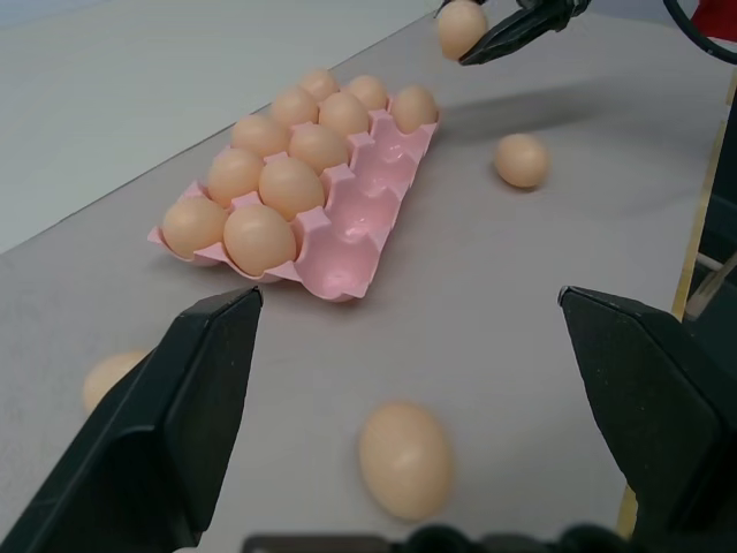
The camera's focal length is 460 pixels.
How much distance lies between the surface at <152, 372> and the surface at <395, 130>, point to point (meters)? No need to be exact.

Approximately 0.33 meters.

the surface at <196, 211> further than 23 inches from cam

Nope.

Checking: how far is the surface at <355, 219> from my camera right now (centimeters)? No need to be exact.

Approximately 30 centimeters.

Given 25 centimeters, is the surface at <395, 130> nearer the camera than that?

Nope.

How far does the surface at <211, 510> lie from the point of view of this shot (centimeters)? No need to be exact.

Approximately 7 centimeters.

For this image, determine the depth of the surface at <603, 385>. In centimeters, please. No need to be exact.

Approximately 9 centimeters.

